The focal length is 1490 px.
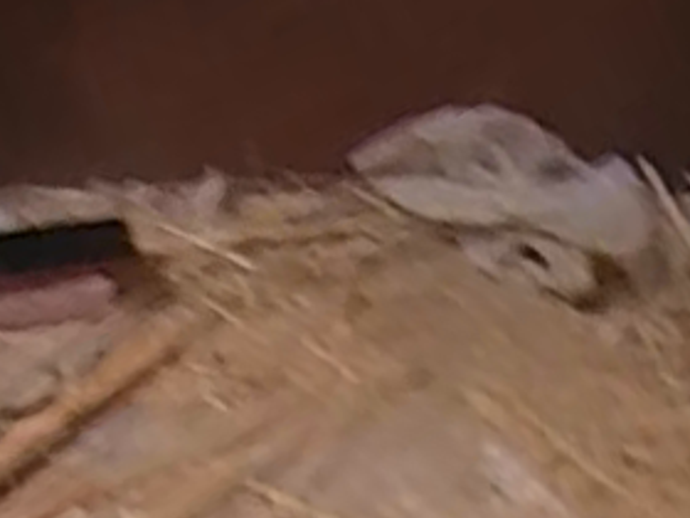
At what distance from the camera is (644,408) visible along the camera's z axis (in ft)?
3.820

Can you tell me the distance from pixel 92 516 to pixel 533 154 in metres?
0.528

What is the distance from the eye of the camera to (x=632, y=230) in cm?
129.6

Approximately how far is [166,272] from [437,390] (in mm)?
249

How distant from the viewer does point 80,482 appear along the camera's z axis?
1.086 metres

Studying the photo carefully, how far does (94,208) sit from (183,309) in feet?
0.426

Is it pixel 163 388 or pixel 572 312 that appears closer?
pixel 163 388

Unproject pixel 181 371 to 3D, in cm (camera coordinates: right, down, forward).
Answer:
(-13.0, 8.9, 118.1)

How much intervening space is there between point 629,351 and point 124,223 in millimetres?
448

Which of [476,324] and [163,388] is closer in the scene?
[163,388]

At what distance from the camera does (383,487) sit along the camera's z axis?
1.122 meters

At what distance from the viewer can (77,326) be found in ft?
3.929

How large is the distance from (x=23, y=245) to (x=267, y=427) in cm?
26.6

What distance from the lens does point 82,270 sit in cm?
123.7

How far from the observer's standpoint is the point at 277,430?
3.780 ft

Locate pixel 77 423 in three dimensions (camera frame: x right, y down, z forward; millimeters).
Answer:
(-203, 124, 1126)

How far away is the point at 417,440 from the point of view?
117.7cm

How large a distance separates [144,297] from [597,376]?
389mm

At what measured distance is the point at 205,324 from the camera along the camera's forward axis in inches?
48.51

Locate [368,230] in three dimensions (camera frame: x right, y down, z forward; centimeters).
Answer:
(2.1, -2.5, 133.1)
